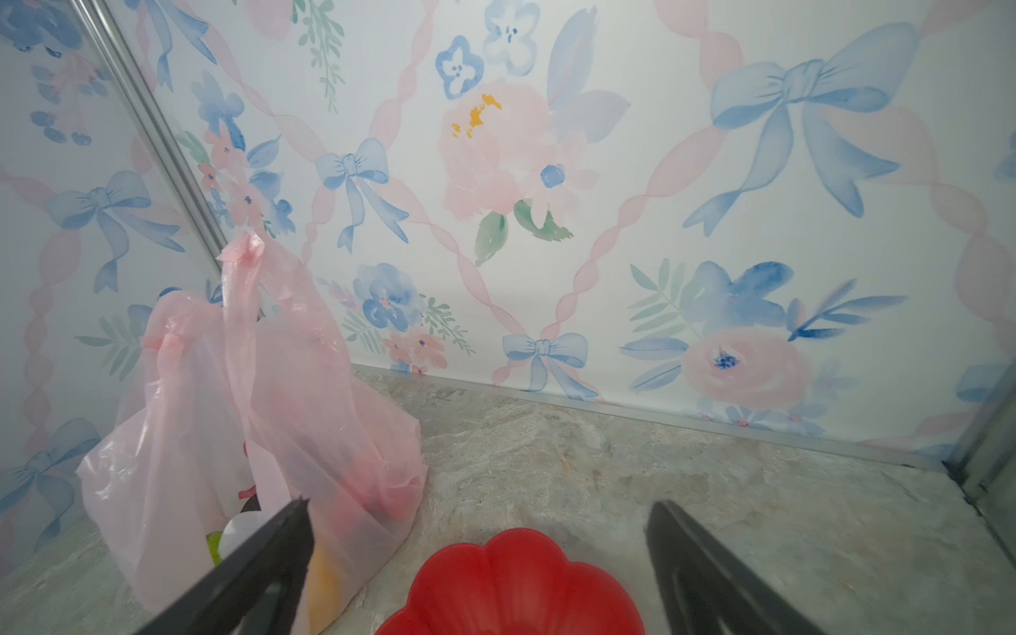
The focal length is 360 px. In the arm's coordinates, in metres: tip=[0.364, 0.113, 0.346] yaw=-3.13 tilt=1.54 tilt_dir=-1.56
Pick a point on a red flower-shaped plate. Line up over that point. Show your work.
Red flower-shaped plate: at (509, 587)
Going straight down, the gripper lands: below the image
Offset right in the image ≈ -0.011 m
Offset up in the image ≈ 0.136 m
Image right, in the arm's axes = (cos(yaw), sin(yaw)) = (cos(-3.13), sin(-3.13)) = (-1.000, -0.012)
Image up, in the arm's axes = (-sin(yaw), cos(yaw)) = (0.012, -1.000)
Move = offset right * image right + offset up * image up = -0.011 * (-1.000, -0.012) + 0.136 * (0.012, -1.000) = (0.013, -0.136) m
Goal = tip + move = (0.364, 0.113) + (0.013, -0.136) = (0.377, -0.023) m
Length of the move = sqrt(0.013^2 + (-0.136)^2) = 0.137 m
Lined up already (within 0.02 m)? 0.137 >= 0.02, so no
